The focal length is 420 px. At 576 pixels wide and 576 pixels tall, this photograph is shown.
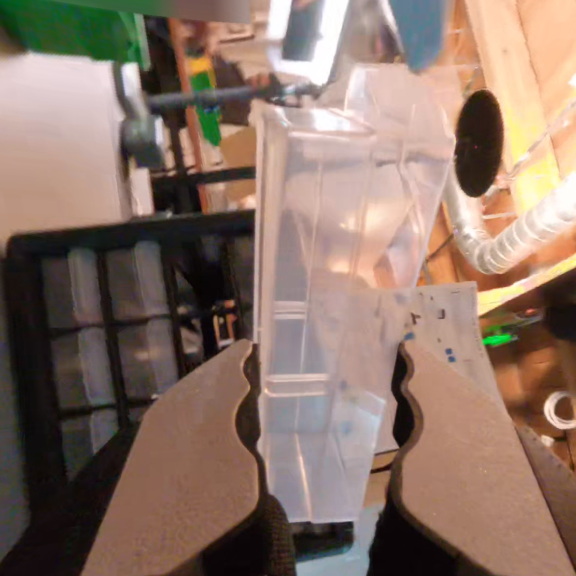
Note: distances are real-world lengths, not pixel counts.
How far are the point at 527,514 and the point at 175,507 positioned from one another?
61 mm

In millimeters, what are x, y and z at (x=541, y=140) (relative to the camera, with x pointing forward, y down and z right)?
(2925, -960, 1729)

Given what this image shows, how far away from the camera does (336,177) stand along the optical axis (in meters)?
0.100

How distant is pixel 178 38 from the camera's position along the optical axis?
230.9 centimetres

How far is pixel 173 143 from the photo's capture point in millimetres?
2206

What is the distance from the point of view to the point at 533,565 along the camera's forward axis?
0.175ft

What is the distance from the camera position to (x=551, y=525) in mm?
60

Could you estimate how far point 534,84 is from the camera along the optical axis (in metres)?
3.699

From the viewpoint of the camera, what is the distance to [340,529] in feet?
0.872

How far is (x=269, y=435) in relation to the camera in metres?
0.135

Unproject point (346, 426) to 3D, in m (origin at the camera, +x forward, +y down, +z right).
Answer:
(0.131, 0.047, 0.020)

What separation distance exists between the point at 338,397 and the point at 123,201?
62.2cm

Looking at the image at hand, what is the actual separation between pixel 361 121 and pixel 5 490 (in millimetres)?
298

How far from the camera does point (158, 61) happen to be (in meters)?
2.386

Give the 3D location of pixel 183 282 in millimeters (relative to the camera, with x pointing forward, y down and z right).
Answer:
(355, 1, -82)
